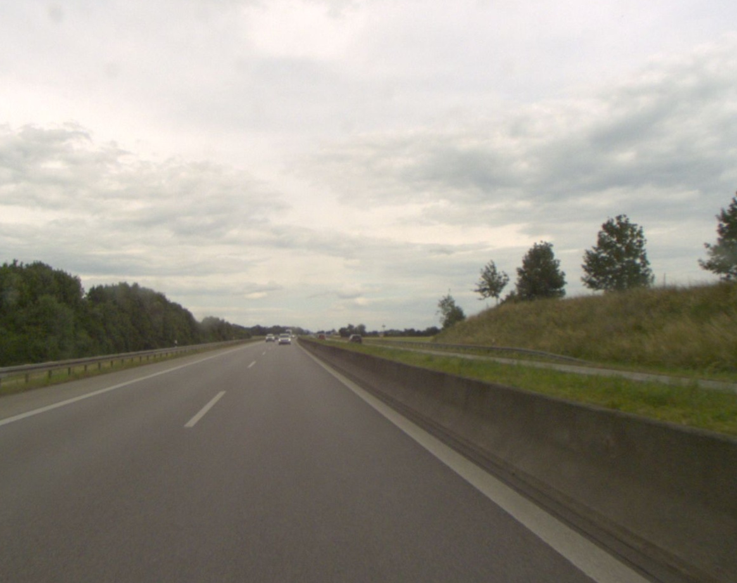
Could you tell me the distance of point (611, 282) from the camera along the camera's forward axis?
5399cm

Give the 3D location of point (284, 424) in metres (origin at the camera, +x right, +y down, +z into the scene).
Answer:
(-1.60, 2.42, 10.17)

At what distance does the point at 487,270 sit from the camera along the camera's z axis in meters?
72.3

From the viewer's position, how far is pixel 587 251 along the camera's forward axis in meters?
55.5

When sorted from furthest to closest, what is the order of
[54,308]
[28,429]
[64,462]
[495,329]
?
1. [54,308]
2. [495,329]
3. [28,429]
4. [64,462]

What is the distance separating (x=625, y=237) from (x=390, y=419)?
167ft

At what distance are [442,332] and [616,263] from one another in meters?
28.2

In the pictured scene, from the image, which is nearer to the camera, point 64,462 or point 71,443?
point 64,462

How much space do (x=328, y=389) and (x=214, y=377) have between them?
22.6ft

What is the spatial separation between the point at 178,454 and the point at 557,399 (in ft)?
16.4

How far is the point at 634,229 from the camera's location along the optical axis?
53514 mm

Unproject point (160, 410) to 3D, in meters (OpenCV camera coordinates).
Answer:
(-4.71, 2.66, 12.14)

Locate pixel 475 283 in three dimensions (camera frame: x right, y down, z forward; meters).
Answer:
(11.85, -0.69, 71.64)

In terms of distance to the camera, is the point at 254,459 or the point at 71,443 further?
the point at 71,443

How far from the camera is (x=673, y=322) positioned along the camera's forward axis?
35.5 meters

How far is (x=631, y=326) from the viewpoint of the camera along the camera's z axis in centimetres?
3894

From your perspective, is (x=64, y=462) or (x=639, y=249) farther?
(x=639, y=249)

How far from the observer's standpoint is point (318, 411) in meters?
11.7

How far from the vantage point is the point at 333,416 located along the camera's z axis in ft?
36.4

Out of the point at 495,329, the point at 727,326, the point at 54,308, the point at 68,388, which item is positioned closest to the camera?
the point at 68,388

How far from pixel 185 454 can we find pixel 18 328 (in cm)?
7449

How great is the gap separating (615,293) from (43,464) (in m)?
48.6

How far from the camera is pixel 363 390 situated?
15.6 metres
